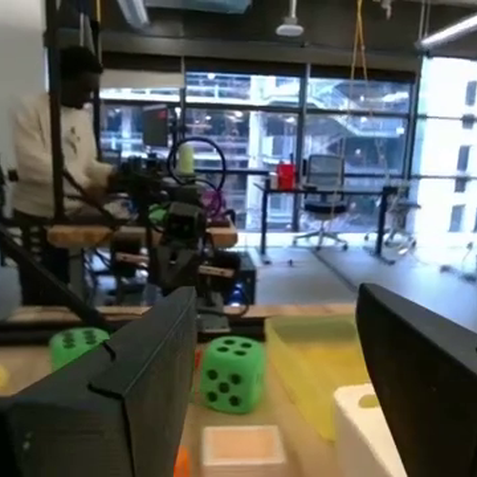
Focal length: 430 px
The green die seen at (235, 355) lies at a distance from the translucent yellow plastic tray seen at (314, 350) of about 23 cm.
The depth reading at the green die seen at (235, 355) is 58 cm.
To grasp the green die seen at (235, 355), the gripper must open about 8 cm.
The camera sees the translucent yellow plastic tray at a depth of 77 cm.
